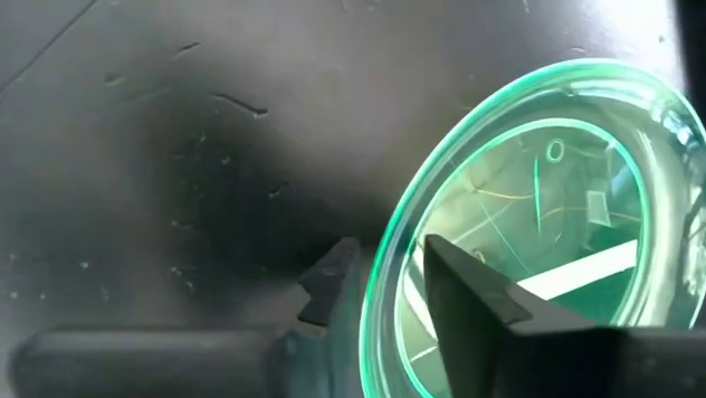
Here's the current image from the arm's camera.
Q: Is it pixel (x=162, y=45) or pixel (x=524, y=152) that's closer to the camera?
A: The nearer one is pixel (x=162, y=45).
Q: Camera-to-small green translucent plate located at (x=553, y=199) range? Roughly is fine.
A: 13 cm.
Q: For pixel (x=304, y=56) and pixel (x=679, y=26), which is farther from the camera?
A: Looks like pixel (x=679, y=26).
Q: Find which of pixel (x=250, y=316) and pixel (x=618, y=212) lies farther from the camera.
A: That would be pixel (x=618, y=212).
Q: What's the distance from my viewpoint to pixel (x=412, y=180)? Roughly is fine.
A: That's 11 cm.
